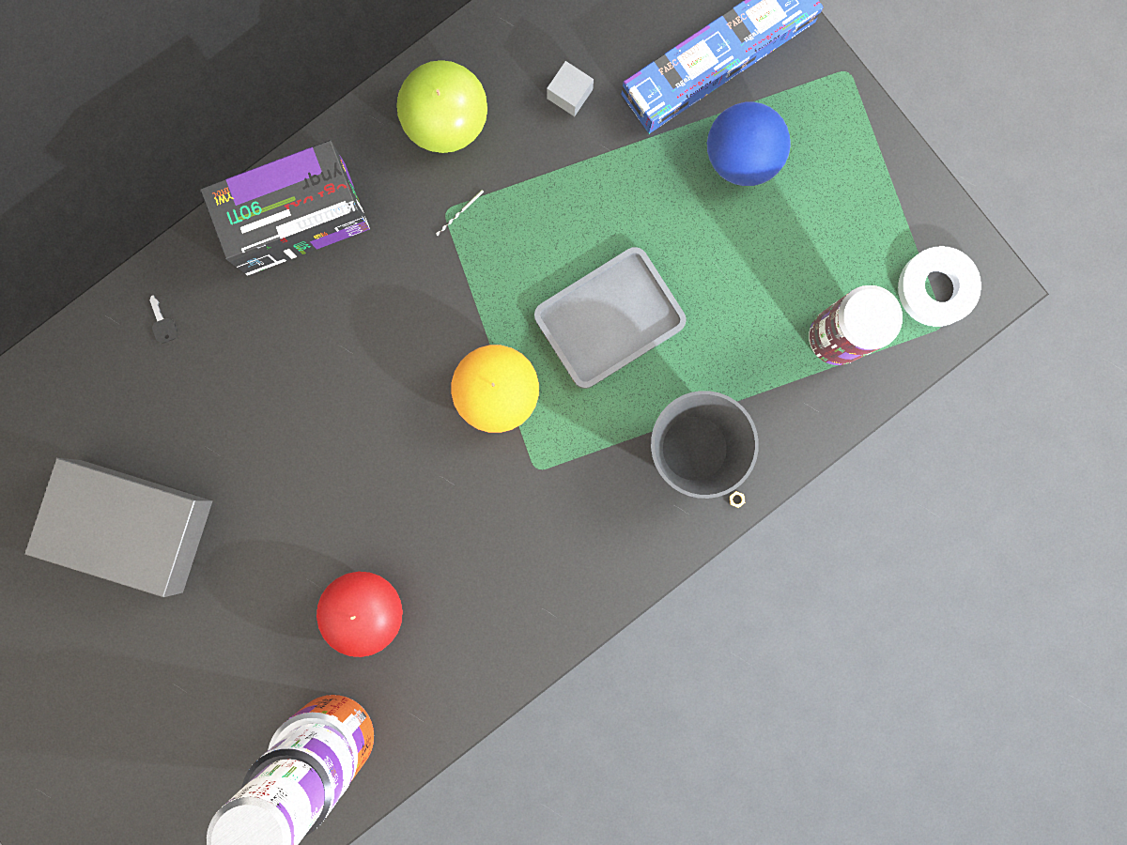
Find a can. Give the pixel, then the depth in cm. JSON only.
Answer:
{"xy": [856, 325], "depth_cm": 109.3}

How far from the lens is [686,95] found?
1200 millimetres

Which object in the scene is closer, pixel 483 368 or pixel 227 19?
pixel 483 368

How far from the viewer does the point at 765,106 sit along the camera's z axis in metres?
1.182

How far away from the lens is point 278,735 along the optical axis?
109.3 cm

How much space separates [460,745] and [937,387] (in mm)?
989

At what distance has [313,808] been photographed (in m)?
0.920

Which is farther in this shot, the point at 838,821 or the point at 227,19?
the point at 838,821

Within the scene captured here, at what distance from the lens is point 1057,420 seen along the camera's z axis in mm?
1890

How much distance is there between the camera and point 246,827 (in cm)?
83.7

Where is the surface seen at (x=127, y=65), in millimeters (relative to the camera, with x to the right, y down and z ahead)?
(-392, -321, 1200)

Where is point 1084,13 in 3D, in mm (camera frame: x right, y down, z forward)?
(750, -589, 1927)

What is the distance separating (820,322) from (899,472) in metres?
0.768

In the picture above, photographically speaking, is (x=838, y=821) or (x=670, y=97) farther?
(x=838, y=821)

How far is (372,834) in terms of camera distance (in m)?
1.846

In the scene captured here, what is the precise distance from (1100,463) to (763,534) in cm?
48.8

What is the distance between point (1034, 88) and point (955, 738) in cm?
93.0

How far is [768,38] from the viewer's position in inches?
47.41
